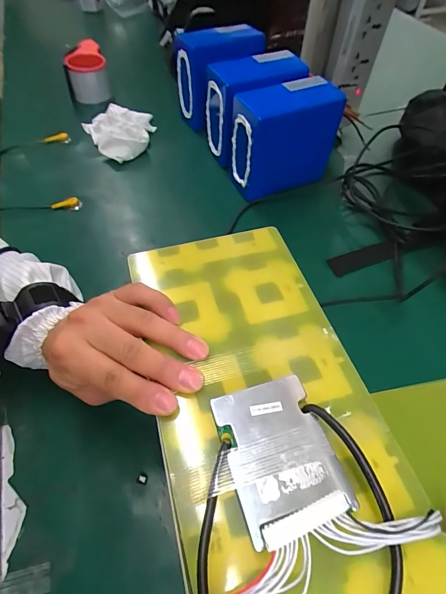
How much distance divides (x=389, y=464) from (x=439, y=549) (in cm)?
4.4

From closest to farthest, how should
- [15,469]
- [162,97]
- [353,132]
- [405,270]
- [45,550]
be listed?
1. [45,550]
2. [15,469]
3. [405,270]
4. [353,132]
5. [162,97]

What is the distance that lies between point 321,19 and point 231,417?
0.747 m

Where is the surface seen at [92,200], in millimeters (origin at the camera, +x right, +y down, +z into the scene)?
(-218, -160, 567)

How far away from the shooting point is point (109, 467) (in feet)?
1.093

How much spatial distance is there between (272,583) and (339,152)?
685 mm

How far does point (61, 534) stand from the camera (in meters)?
0.300

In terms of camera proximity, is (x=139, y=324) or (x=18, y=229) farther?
(x=18, y=229)

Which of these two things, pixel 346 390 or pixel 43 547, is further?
pixel 43 547

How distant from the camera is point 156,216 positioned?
53.8cm

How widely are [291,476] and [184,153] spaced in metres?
0.627

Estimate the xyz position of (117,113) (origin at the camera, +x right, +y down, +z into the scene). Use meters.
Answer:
(-0.208, -0.361, 0.673)

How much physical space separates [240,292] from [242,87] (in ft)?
1.298

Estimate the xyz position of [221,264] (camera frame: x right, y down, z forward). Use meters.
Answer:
(-0.001, -0.028, 0.296)

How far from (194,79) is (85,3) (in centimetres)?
86.5

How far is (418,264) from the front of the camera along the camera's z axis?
49.5 cm

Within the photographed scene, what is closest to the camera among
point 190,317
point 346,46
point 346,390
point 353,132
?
point 346,390

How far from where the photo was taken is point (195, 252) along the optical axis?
30.4 centimetres

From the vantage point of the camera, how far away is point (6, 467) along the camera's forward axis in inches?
12.97

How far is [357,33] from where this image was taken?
53.9 centimetres

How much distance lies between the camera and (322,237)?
1.698 ft

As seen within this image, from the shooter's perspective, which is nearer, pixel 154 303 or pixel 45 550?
pixel 154 303

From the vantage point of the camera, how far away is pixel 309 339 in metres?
0.256
